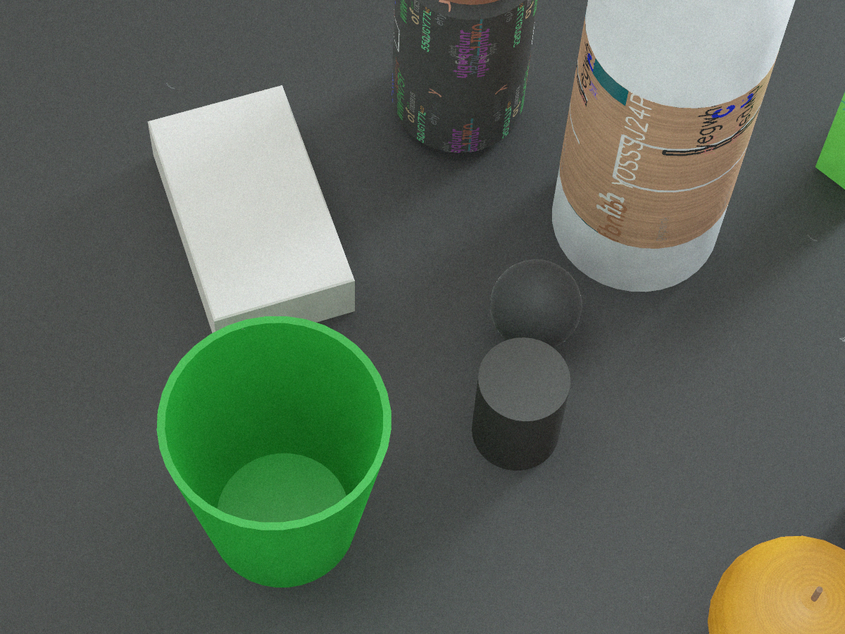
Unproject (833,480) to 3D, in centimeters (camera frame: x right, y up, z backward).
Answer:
(17.5, -7.0, -85.1)

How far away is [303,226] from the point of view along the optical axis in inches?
34.05

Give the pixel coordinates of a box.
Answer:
(251, 211)

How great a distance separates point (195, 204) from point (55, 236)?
71 millimetres

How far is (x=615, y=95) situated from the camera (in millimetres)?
767

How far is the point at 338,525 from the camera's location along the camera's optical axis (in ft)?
2.47

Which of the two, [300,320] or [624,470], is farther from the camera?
[624,470]

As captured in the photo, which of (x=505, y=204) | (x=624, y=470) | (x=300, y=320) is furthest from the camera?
(x=505, y=204)

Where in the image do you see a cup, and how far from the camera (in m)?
(276,444), 0.838 m

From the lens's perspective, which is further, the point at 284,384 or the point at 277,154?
the point at 277,154

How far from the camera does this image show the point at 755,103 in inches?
30.68

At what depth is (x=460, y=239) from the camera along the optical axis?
899 millimetres

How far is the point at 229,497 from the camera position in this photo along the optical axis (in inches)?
32.87

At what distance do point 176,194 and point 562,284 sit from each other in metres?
0.17

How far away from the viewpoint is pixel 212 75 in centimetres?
93.5

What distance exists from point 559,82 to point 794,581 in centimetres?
28.6

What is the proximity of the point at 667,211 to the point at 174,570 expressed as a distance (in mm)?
252

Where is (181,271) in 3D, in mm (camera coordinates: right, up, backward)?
(-107, 20, -887)

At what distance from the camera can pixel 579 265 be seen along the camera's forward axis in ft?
2.92
